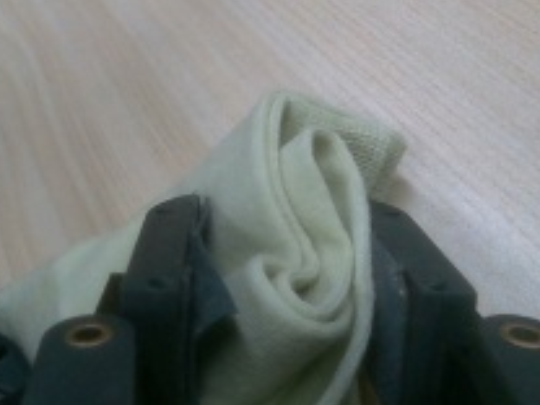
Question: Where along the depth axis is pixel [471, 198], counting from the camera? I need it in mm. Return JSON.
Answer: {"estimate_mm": 117}

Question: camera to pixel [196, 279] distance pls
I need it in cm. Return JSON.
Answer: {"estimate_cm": 7.4}

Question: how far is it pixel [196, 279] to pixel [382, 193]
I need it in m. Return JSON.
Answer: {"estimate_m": 0.057}

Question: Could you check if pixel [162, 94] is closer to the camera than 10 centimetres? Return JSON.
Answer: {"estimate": false}

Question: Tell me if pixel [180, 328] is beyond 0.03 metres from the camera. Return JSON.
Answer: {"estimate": true}

